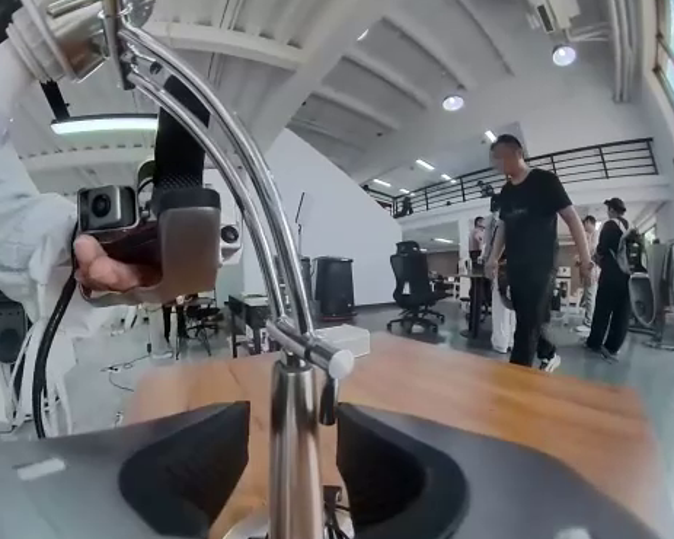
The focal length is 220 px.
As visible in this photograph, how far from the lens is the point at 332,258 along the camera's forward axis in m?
3.705

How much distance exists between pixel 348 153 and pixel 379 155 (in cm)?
112.3

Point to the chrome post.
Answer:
(297, 466)

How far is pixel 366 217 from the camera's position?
16.208 ft

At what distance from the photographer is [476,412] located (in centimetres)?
38.5

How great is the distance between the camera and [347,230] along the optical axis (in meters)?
4.520

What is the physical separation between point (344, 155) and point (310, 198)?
19.492ft

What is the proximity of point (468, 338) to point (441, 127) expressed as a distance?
22.511ft

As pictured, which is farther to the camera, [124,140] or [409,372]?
[124,140]

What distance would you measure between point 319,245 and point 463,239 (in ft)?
15.036

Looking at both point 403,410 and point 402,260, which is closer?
point 403,410

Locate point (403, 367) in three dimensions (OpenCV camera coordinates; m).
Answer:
(0.216, 0.297, 0.643)

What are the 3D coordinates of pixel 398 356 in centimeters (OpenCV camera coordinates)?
(22.4, 30.0, 74.6)

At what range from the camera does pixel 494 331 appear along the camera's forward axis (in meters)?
2.057

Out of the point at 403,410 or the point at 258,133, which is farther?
the point at 258,133

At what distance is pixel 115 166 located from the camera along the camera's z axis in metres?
2.409

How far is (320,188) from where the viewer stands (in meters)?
4.128

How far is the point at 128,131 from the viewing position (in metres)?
1.855
